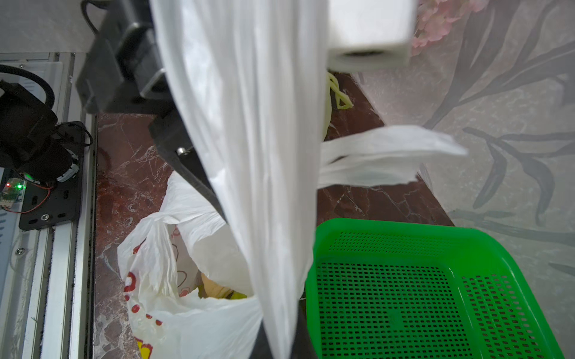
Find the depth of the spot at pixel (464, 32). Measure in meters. ~0.420 meters.
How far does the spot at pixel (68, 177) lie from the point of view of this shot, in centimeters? ~34.9 centimeters.
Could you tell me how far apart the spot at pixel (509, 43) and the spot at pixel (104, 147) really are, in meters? ~0.788 meters.
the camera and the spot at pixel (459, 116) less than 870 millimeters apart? Yes.
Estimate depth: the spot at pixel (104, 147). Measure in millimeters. ~402 millimeters.
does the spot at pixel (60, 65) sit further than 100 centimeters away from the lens No.
